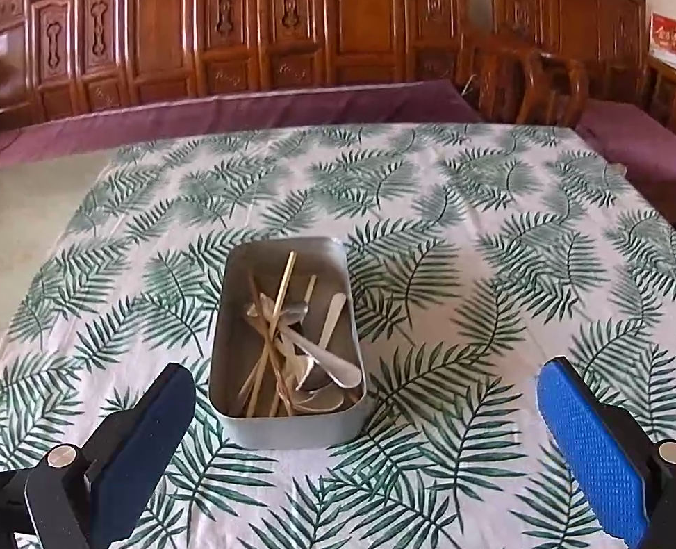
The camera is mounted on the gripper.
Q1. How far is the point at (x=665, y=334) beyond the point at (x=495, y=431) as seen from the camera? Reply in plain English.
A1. That's about 54 millimetres.

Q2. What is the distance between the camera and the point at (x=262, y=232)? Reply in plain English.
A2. That's 547 millimetres.

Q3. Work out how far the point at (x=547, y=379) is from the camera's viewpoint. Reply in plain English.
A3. Its depth is about 107 millimetres.

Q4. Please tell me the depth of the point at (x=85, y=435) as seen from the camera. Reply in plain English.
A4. About 329 millimetres.

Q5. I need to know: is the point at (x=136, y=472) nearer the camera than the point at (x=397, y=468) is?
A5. Yes

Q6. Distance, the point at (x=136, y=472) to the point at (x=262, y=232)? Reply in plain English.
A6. Looks like 478 millimetres.

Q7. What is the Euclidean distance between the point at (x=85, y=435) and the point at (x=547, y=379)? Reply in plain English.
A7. Around 388 millimetres.

